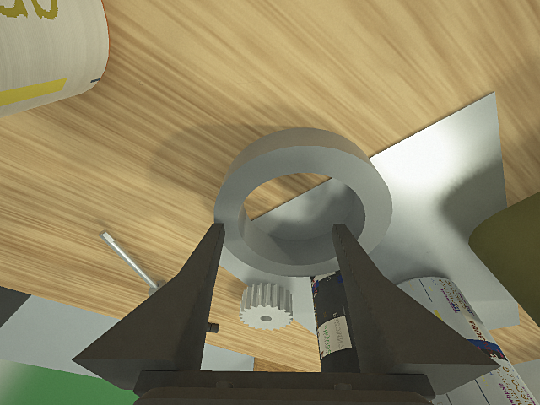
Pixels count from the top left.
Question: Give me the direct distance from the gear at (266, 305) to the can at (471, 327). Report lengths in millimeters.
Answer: ~155 mm

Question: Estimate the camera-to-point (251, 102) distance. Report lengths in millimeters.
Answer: ~113 mm

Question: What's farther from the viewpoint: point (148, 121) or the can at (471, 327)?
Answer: the can at (471, 327)

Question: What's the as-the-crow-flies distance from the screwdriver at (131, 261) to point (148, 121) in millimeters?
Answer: ~125 mm

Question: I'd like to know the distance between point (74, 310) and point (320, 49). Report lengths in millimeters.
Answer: ~2531 mm

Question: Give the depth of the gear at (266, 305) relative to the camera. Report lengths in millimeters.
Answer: ~198 mm

